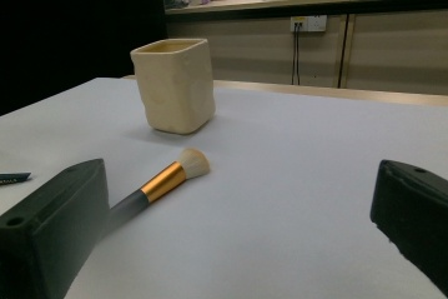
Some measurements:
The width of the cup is 97 mm.
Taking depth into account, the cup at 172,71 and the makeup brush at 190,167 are 116 mm apart.
